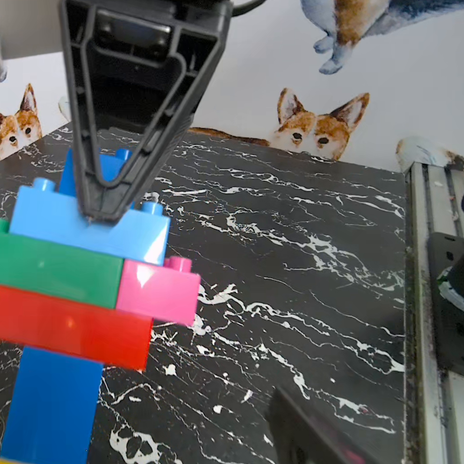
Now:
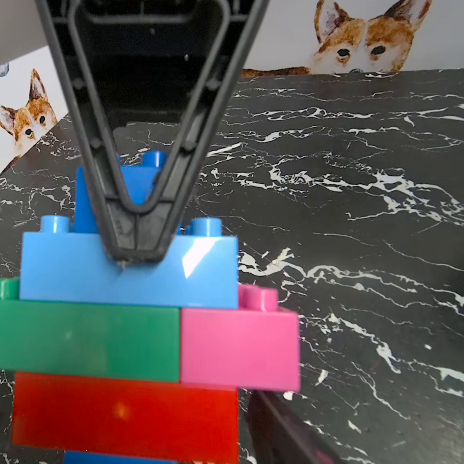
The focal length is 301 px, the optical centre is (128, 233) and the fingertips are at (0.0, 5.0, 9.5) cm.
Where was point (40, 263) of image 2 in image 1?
[30, 209]
